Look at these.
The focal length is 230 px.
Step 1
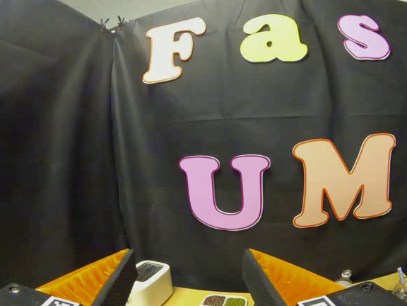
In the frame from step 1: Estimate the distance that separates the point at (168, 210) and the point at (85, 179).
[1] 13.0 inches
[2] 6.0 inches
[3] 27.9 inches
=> 1
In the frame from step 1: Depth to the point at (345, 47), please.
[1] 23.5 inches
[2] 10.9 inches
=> 1
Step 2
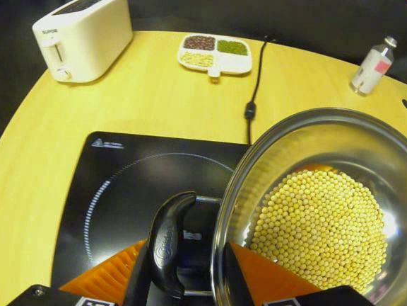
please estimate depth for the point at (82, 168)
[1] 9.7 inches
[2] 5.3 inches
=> 1
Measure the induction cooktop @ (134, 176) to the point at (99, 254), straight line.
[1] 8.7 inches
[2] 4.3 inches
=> 2
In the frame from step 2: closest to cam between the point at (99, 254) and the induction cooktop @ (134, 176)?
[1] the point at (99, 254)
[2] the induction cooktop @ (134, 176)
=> 1
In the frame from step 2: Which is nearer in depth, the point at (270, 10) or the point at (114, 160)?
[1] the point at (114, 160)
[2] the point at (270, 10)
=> 1
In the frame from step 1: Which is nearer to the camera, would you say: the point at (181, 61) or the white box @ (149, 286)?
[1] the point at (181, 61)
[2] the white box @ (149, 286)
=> 2
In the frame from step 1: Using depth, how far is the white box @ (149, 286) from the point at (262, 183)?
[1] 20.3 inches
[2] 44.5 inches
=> 1
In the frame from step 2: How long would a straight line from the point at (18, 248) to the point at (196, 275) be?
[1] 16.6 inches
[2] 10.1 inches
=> 2
